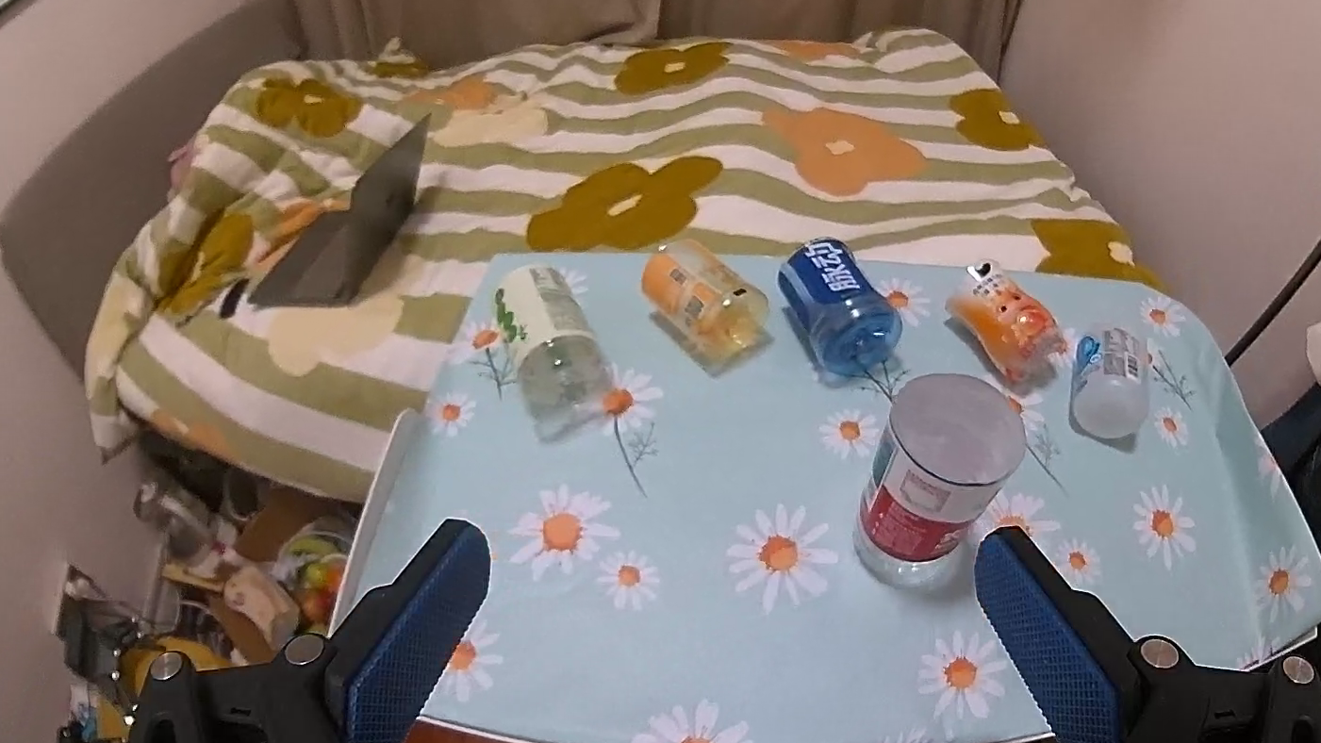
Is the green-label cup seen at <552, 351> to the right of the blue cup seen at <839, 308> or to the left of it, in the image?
Left.

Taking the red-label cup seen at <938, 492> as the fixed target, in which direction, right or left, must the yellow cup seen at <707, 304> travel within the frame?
Right.

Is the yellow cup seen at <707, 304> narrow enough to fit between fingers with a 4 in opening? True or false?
True.

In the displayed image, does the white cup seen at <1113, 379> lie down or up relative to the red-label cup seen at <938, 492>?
Up.

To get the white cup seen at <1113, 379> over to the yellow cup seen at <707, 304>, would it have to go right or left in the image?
Left.

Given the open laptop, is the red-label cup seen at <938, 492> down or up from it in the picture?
Down.

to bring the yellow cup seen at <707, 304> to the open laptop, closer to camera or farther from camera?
Farther.

